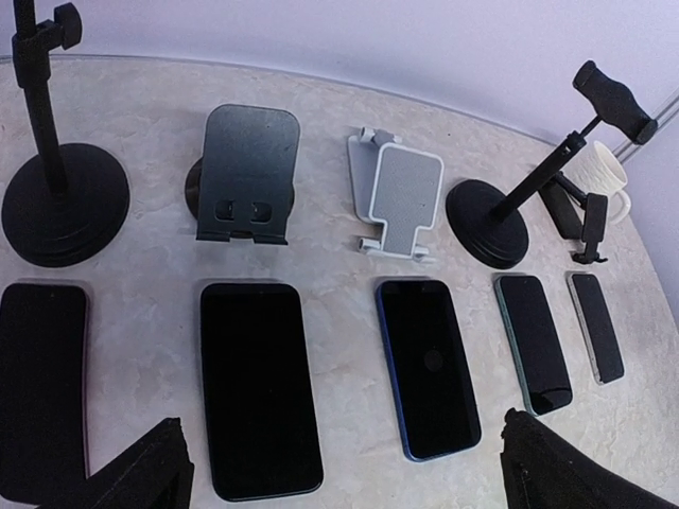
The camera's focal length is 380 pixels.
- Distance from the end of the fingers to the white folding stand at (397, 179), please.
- 250 mm.
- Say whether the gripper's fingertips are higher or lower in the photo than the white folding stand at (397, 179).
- Lower.
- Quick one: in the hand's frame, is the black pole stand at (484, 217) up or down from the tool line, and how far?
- Down by 45 mm.
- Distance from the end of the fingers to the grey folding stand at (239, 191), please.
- 210 mm.
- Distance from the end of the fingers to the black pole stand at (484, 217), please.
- 339 mm.
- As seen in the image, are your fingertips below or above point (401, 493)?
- Above.
